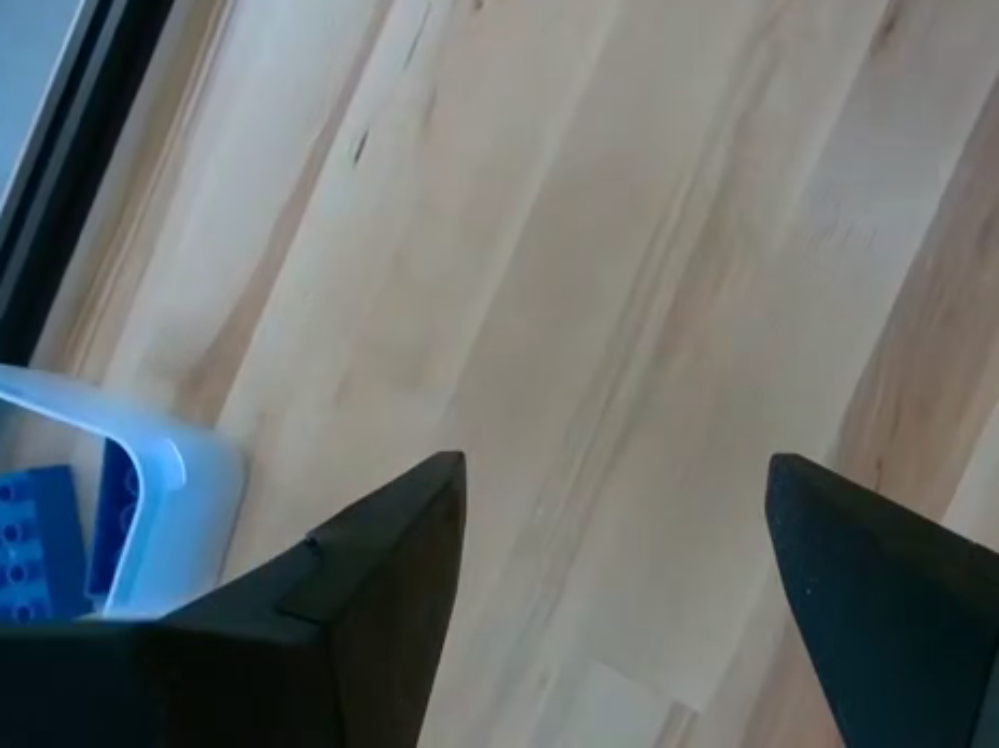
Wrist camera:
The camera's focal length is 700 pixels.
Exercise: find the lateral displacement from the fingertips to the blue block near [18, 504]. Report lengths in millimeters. Close to 232 millimeters left.
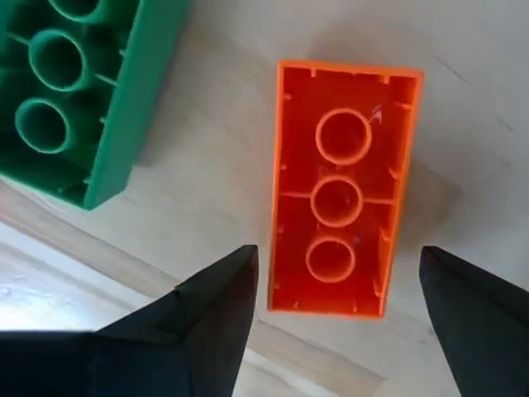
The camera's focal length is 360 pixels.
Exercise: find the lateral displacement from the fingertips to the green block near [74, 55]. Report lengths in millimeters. Close to 70 millimeters left.
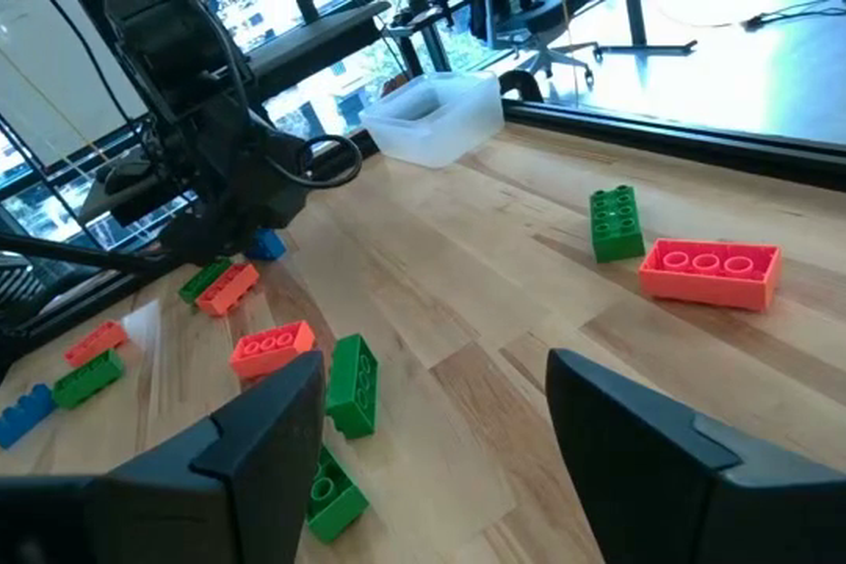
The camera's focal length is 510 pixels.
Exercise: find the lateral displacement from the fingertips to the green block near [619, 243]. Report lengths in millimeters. Close to 144 millimeters right.
